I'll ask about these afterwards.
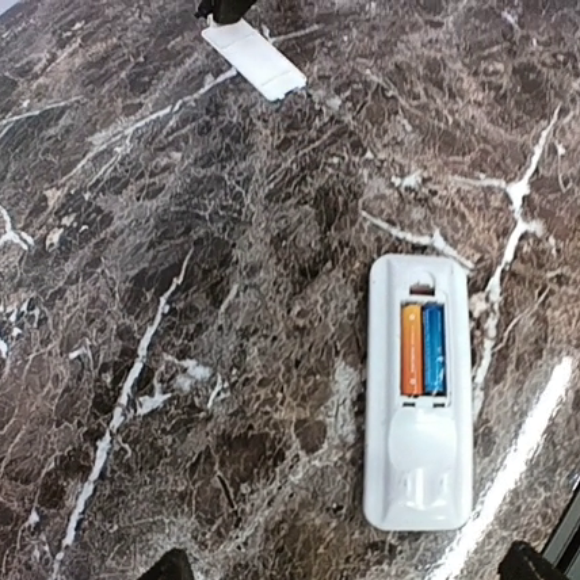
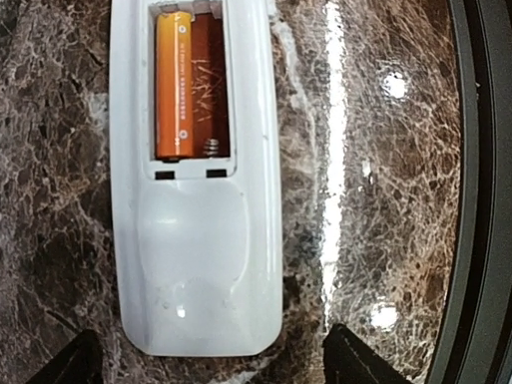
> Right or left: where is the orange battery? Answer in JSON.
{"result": "left"}
